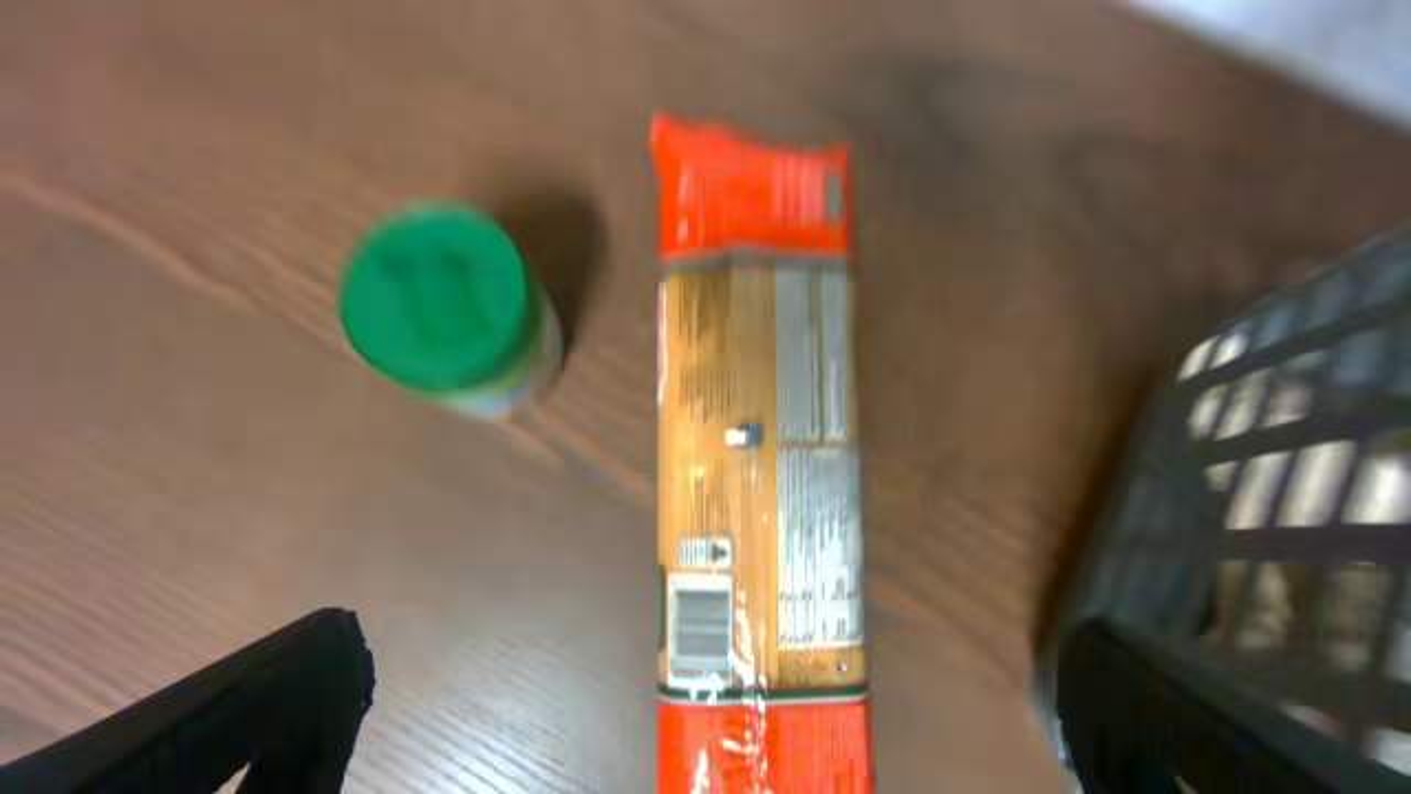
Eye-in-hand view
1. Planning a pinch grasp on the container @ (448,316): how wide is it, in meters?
Around 0.062 m
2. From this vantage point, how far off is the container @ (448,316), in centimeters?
Around 24.9 cm
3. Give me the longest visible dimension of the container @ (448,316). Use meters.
Around 0.089 m
